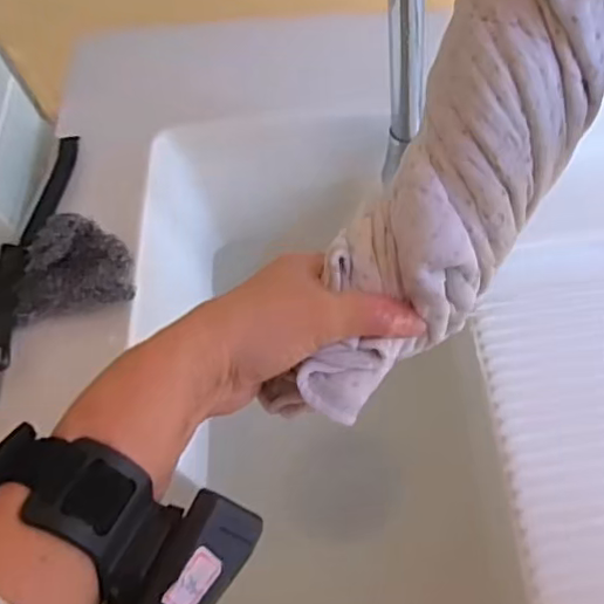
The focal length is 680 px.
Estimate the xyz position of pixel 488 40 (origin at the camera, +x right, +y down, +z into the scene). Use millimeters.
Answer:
(88, -121, 301)

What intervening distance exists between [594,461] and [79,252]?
433 millimetres

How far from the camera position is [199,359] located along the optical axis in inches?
12.09

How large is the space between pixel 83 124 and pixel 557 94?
17.86 inches

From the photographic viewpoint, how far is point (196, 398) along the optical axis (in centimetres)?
31.1

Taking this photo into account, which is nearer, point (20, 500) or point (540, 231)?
point (20, 500)

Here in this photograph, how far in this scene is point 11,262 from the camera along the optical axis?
559 mm

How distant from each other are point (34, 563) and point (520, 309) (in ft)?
1.40

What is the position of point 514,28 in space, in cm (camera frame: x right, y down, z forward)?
(9.8, -12.5, 29.5)

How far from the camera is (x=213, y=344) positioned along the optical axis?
31.1 centimetres

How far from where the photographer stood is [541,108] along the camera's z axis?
0.30 meters

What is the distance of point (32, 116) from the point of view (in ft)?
2.07

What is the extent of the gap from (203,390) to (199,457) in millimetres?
324

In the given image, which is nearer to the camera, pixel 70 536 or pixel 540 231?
pixel 70 536

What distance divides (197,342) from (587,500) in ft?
1.24

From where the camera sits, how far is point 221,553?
0.28 m

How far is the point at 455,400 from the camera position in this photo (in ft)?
1.93

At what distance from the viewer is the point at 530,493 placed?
1.765ft

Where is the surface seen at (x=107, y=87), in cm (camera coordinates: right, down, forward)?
(-16.3, -19.1, 64.5)

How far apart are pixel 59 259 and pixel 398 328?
0.30m
